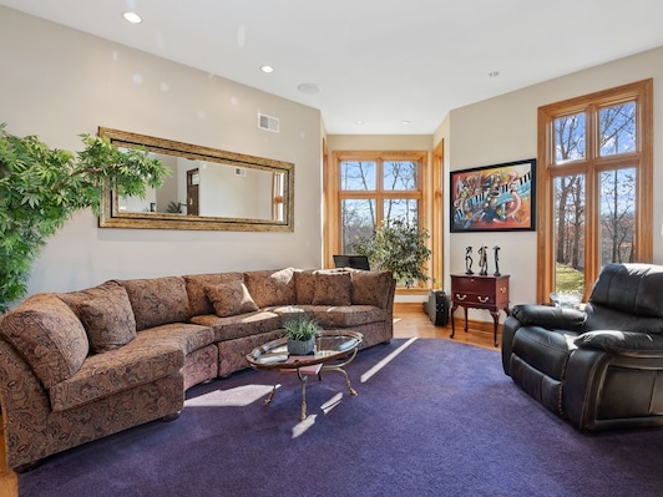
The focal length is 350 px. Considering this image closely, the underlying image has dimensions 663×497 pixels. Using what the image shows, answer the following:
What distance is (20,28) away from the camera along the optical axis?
3022 millimetres

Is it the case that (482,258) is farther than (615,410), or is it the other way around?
(482,258)

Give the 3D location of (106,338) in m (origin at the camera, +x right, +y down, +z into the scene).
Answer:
(-1.57, 0.63, 2.56)

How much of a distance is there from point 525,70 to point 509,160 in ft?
3.53

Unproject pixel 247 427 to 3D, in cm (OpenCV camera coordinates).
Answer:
(-55, 118, 234)

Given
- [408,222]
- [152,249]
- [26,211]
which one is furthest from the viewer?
[408,222]

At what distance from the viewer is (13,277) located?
2609mm

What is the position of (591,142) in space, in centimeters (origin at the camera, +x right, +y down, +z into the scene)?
(300, -122, 385)

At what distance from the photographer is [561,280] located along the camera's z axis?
161 inches

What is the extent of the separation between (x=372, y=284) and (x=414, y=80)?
2490mm

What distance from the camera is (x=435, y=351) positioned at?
3829mm

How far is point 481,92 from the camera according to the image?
14.6 feet

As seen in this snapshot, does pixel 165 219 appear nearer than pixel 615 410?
No

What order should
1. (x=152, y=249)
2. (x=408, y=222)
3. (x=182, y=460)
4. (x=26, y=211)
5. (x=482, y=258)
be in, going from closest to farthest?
(x=182, y=460) < (x=26, y=211) < (x=152, y=249) < (x=482, y=258) < (x=408, y=222)

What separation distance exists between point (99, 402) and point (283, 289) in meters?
2.23

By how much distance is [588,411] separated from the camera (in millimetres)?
2028

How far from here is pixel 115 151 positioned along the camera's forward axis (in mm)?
2890

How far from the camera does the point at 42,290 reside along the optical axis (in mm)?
3093

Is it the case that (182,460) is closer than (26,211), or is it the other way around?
(182,460)

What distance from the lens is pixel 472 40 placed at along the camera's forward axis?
325 centimetres

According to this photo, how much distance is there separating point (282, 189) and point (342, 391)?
2.83 metres

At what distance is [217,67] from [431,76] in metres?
2.42

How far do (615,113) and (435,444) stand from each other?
4.03 metres
